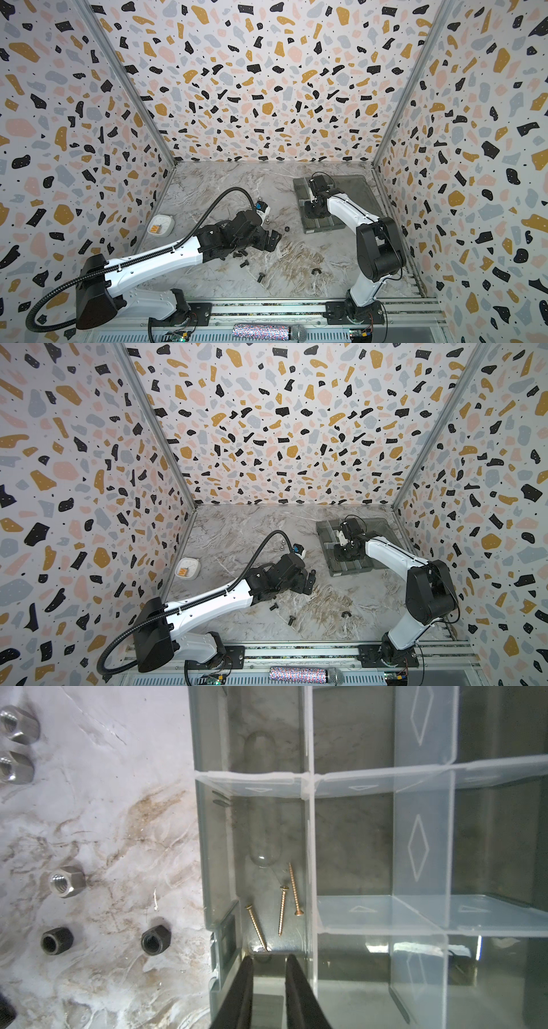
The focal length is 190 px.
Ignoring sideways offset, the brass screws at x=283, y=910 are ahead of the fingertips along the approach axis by 6.2 cm.
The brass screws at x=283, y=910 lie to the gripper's right.
